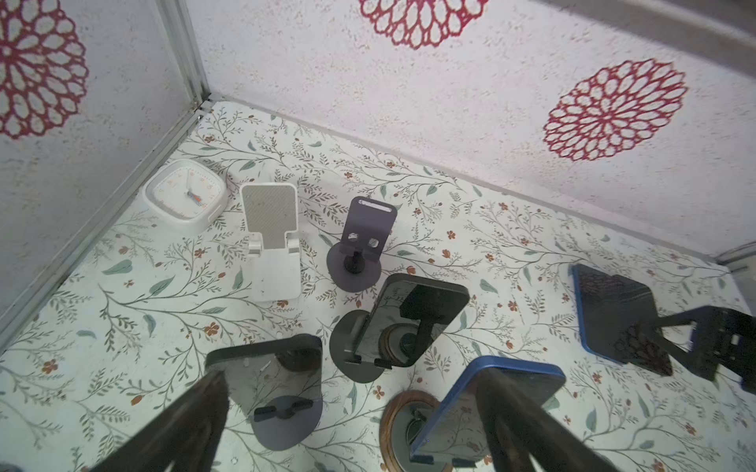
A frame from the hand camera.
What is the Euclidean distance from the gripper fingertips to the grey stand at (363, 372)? 10.6 in
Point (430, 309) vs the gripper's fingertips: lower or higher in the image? higher
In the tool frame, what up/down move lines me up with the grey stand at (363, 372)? 8.4 in down
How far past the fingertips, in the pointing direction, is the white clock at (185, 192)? 12.0 in
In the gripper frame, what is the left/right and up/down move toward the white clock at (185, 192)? 9.9 in left; 1.4 in down
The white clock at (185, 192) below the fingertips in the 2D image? no
